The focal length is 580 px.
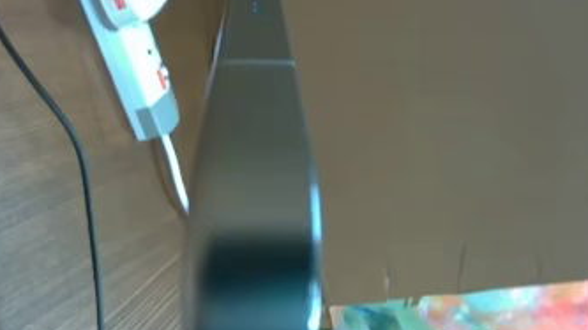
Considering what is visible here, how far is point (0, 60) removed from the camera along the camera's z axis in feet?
1.189

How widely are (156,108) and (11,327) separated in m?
0.225

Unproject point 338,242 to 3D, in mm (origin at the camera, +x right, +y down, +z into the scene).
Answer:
(69, 127, 933)

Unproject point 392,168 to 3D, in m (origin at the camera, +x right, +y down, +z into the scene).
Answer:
(0.146, 0.006, 0.877)

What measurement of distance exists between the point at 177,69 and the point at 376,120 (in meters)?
0.361

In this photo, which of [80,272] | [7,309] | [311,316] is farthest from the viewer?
[80,272]

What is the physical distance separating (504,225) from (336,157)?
0.266m

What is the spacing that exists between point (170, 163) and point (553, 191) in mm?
567

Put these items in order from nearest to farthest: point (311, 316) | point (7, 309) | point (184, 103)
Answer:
point (311, 316), point (7, 309), point (184, 103)

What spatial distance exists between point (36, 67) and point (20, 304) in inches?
6.46

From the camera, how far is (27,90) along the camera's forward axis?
381mm

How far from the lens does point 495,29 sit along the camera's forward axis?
2.597 feet

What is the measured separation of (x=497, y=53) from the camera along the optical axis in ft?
2.625

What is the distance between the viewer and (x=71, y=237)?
1.309 feet

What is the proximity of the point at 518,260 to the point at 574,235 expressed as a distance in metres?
0.084

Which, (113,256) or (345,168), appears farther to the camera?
(345,168)

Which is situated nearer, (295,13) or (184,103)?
(184,103)

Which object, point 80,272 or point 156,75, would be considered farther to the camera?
point 156,75

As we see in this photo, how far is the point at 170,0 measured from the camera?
602mm

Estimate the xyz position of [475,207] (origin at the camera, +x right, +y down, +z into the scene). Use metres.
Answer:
(0.267, 0.064, 0.869)

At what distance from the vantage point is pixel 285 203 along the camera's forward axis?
52 mm

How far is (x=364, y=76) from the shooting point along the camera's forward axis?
2.773 feet

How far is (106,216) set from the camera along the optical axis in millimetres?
441
